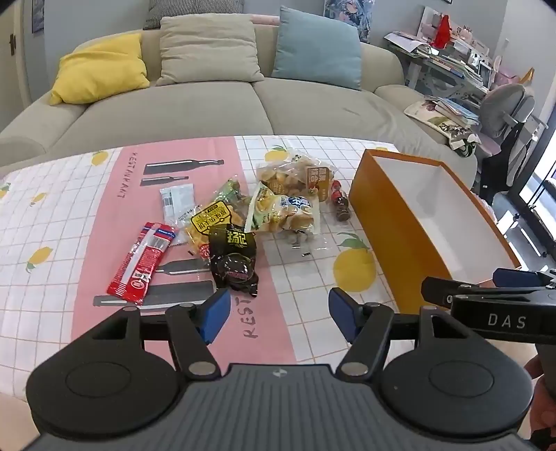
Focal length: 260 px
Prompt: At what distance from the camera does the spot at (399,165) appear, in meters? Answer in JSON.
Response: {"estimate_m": 0.445}

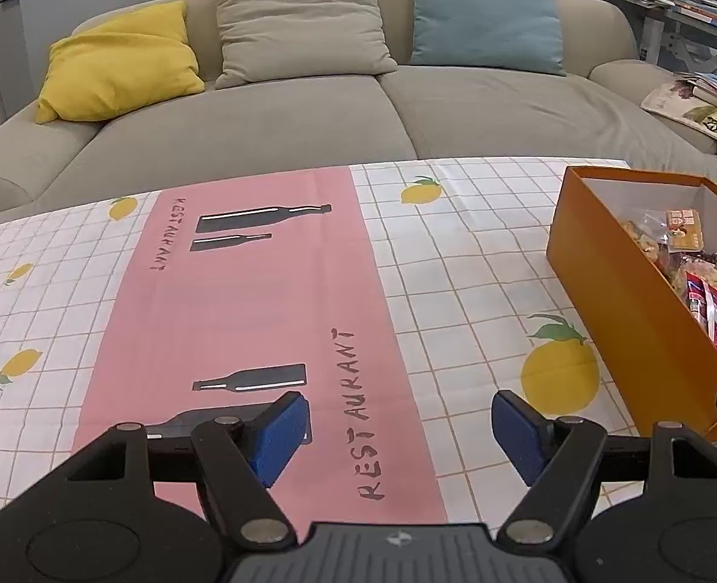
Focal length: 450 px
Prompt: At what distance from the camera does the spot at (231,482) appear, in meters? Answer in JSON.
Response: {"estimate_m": 0.074}

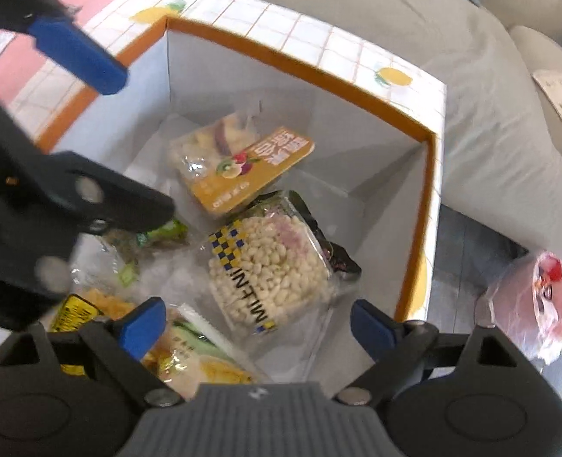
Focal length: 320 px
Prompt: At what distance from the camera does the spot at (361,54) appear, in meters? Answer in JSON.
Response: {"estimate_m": 0.384}

